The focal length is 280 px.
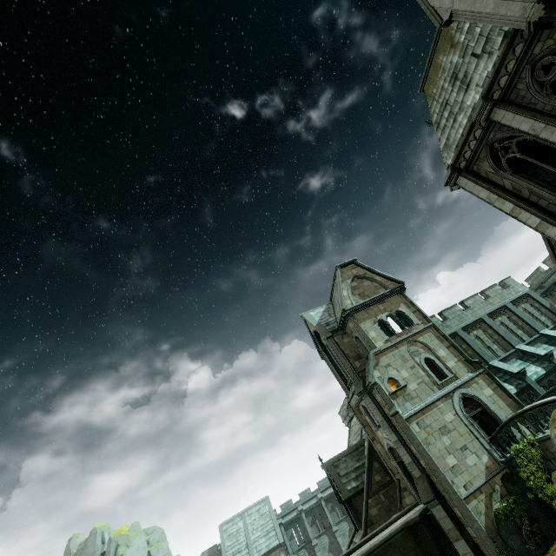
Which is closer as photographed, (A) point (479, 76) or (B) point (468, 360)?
(A) point (479, 76)

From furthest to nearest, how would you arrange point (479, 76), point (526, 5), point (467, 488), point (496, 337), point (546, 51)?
point (496, 337)
point (467, 488)
point (479, 76)
point (546, 51)
point (526, 5)

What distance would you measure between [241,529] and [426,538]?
38.5 meters

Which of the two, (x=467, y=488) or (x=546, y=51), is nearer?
(x=546, y=51)

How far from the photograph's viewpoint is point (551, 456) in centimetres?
1349

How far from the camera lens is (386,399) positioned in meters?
19.2

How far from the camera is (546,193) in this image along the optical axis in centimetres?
1259

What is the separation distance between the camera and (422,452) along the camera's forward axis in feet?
55.5

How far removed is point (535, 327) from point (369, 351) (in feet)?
52.8

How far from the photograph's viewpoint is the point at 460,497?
50.2ft

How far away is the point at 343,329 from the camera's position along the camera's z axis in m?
25.3

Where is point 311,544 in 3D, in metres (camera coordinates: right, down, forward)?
(5.16, 41.07, 42.88)

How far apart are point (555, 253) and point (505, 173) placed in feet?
14.6

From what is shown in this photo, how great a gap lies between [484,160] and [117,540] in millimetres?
63119

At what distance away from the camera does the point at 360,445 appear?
27.7 meters

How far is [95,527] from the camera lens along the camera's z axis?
4484cm

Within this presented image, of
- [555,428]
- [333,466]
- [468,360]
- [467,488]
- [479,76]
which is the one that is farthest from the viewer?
[333,466]

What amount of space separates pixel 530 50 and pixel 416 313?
17457mm

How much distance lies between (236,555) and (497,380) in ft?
144

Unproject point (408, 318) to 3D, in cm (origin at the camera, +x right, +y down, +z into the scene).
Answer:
(1102, 340, 2342)

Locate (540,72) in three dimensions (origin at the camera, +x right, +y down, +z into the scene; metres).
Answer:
(10.87, -8.50, 11.50)

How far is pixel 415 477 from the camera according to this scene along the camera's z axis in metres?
18.2
